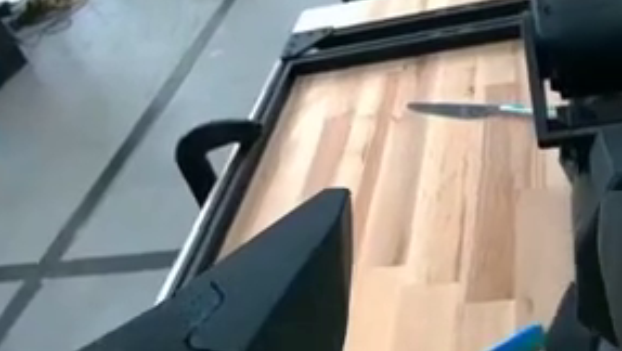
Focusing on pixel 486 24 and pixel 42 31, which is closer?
pixel 486 24

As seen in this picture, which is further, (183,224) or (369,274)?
(183,224)

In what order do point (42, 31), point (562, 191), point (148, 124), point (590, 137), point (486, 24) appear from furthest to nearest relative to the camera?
point (42, 31) → point (148, 124) → point (486, 24) → point (562, 191) → point (590, 137)

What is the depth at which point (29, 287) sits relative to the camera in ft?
7.500

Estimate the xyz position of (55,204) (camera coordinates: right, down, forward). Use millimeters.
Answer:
(-868, 93, 2614)

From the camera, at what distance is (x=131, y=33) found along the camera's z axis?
3656 millimetres

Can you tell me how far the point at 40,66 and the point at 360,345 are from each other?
3505mm

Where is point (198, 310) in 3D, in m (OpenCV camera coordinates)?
(-0.010, 0.013, 0.072)

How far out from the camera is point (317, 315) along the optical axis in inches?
3.37

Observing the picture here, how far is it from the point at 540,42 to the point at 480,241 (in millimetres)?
292

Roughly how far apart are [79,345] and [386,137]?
1523 mm

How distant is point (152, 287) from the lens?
206.9 centimetres

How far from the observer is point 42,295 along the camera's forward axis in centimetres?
222.4

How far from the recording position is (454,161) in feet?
2.152

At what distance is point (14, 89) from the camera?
3.574 m

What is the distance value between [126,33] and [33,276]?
5.560ft

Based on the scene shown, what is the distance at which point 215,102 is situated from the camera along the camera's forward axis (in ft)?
9.172

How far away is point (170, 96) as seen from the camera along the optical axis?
9.719 feet

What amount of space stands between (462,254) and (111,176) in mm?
2214

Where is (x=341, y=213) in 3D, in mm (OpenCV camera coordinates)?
(5, 5, 98)

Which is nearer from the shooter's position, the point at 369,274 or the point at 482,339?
the point at 482,339

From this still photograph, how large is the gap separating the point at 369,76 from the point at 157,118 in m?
2.138

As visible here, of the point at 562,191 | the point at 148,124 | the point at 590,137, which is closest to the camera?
the point at 590,137
